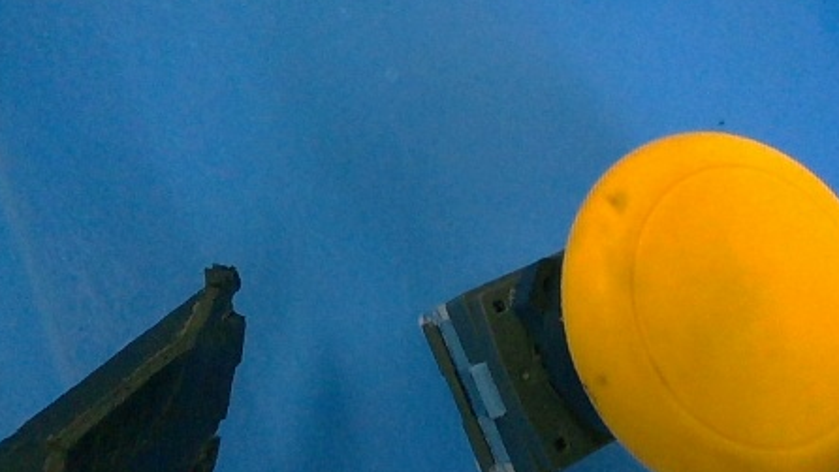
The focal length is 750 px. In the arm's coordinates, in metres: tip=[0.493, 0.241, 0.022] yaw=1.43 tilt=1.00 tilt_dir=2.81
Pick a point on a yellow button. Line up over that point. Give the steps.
Yellow button: at (727, 318)
Where the gripper would land: (546, 308)
Gap right in the picture ≈ 0.008 m
Gap up in the picture ≈ -0.007 m
Picture right, in the arm's axes = (cos(yaw), sin(yaw)) = (cos(1.43), sin(1.43)) = (0.140, 0.990)
Picture up, in the arm's axes = (-sin(yaw), cos(yaw)) = (-0.990, 0.140)
Move = gap right · picture right + gap up · picture up = 0.008 · (0.140, 0.990) + (-0.007) · (-0.990, 0.140) = (0.008, 0.007) m
Goal = tip + move = (0.493, 0.241) + (0.008, 0.007) = (0.501, 0.248) m
Distance to move = √(0.008² + 0.007²) = 0.011 m
Lined up before moving (within 0.02 m)? 0.011 < 0.02, so yes
